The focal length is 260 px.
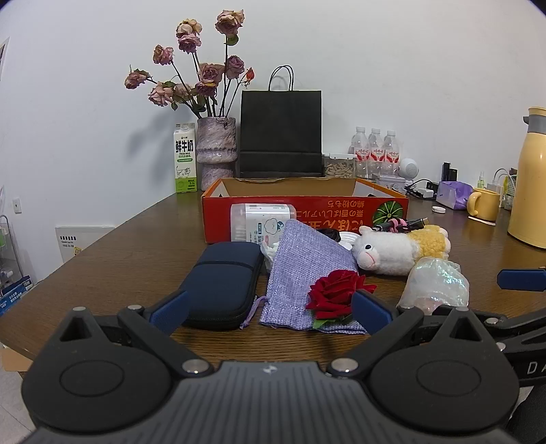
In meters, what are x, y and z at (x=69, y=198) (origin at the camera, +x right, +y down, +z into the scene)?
(-0.953, -0.142, 0.926)

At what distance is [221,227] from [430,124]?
94.7cm

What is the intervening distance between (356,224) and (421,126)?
0.758 meters

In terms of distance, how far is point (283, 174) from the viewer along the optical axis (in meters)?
0.784

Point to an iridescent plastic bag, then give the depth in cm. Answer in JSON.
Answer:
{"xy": [437, 283], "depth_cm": 16.6}

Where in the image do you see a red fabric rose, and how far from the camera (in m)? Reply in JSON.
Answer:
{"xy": [336, 294], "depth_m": 0.192}

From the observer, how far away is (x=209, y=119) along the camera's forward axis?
721mm

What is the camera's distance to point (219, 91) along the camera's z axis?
30.87 inches

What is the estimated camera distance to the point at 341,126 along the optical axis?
84.4 centimetres

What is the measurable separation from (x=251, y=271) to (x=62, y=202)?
1.220 meters

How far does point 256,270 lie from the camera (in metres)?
0.258

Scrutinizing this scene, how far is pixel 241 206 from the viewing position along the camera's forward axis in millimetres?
327

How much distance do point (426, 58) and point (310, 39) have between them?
1.635 feet

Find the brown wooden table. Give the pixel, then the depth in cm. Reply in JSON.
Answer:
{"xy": [137, 246], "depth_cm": 36.9}

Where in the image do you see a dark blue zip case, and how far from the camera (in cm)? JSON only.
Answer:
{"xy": [222, 283], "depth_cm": 22.3}

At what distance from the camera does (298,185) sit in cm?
58.7

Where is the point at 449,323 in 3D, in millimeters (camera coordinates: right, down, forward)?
(65, 35, 71)

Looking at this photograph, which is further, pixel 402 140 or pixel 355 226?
pixel 402 140

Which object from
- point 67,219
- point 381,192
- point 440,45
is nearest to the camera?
point 381,192

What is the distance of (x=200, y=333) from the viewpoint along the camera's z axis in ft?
0.639

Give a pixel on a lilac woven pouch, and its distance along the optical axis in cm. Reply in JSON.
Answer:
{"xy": [304, 273], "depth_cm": 25.8}

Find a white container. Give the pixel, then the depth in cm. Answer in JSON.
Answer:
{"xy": [263, 222], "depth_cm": 32.2}

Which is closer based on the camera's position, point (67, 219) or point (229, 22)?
point (229, 22)
